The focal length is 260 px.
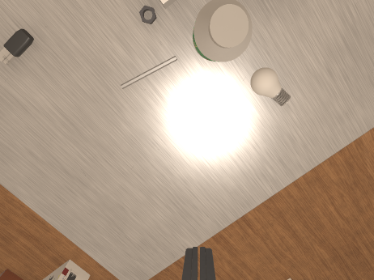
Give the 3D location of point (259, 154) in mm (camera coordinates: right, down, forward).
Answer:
(101, 21, 348)

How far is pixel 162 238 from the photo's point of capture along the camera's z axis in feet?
1.279

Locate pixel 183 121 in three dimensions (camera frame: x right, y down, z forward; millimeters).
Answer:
(-4, -24, 335)

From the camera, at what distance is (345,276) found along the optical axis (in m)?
1.343

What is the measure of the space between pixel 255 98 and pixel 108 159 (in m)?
0.211

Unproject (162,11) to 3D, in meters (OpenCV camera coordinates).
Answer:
(-0.027, -0.144, 0.298)

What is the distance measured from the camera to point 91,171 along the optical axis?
1.169 ft

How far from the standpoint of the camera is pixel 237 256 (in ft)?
4.256

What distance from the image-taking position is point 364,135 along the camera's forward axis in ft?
3.604

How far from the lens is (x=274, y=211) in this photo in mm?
1215

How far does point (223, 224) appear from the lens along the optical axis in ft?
1.253

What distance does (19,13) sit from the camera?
0.300 m

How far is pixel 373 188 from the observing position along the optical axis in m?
1.178

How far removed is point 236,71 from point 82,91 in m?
0.191
